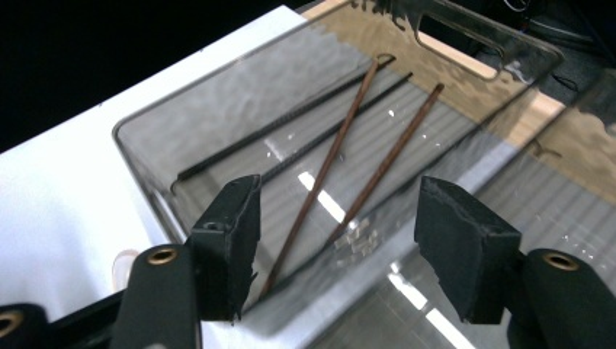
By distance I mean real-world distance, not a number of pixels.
How much is the distance from the spot at pixel [610, 117] to the spot at pixel [533, 262]? Reply in plain English.
=> From the spot at pixel [610, 117] to the spot at pixel [533, 262] it is 21.6 cm.
Tell me how far it is between the spot at pixel [270, 135] and the spot at pixel [38, 182]. Reply in plain English.
=> Measured in 3D, the distance from the spot at pixel [270, 135] to the spot at pixel [38, 182] is 21.9 cm.
From the camera, how far is the spot at pixel [533, 262]? Reply in plain English.
=> The camera sees the spot at pixel [533, 262] at a depth of 6.4 cm.
Camera distance of the spot at pixel [610, 117]? Reply in plain English.
=> From the lens, the spot at pixel [610, 117] is about 20.6 cm away.
